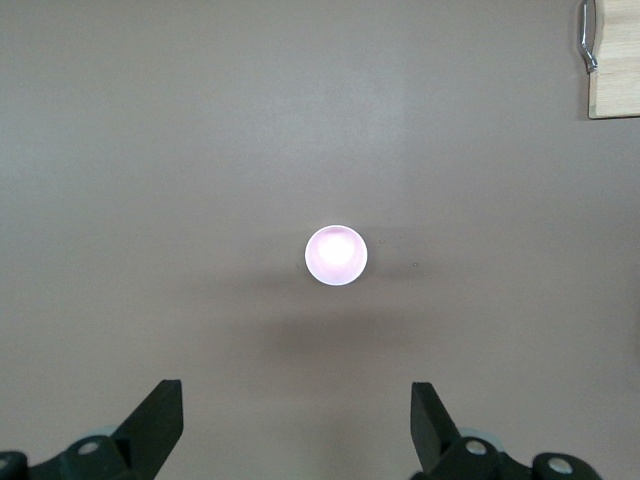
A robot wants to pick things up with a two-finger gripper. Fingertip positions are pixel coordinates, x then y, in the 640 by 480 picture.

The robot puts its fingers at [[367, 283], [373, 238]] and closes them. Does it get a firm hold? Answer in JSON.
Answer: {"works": false, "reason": "slips"}

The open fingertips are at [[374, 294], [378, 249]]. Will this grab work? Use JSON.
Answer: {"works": false, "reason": "misses"}

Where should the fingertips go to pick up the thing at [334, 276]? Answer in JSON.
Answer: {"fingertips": [[304, 251], [368, 249]]}

